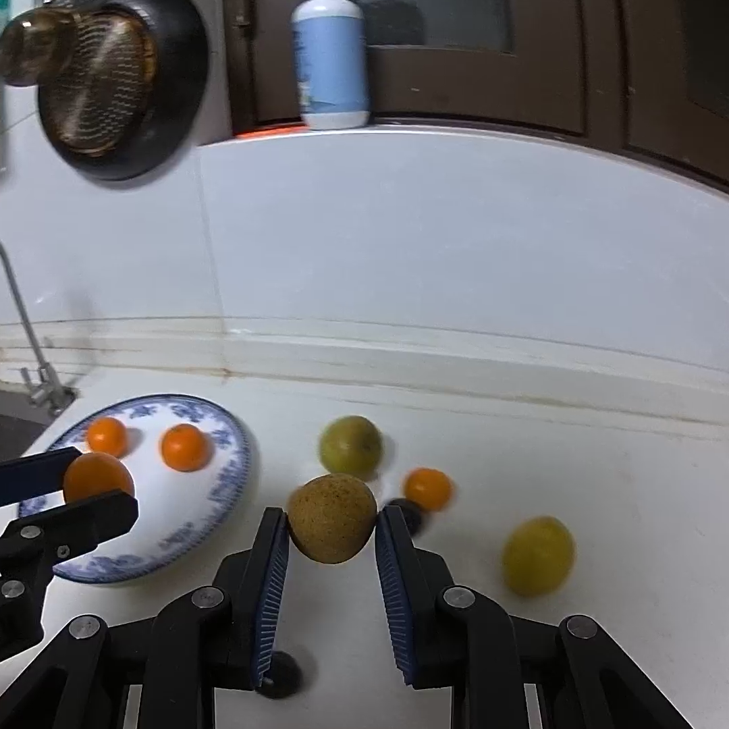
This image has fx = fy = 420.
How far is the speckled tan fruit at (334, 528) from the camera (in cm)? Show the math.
Physical size: about 2.6 cm
Edge pixels: (326, 475), (340, 562)
Size in the image = sqrt((340 - 326)^2 + (562 - 475)^2) = 88 px
Depth = focal length * physical size / size in the image = 420 * 2.6 / 88 = 12.4 cm
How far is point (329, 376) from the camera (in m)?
0.426
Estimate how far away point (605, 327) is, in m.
0.334
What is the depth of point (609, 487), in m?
0.288
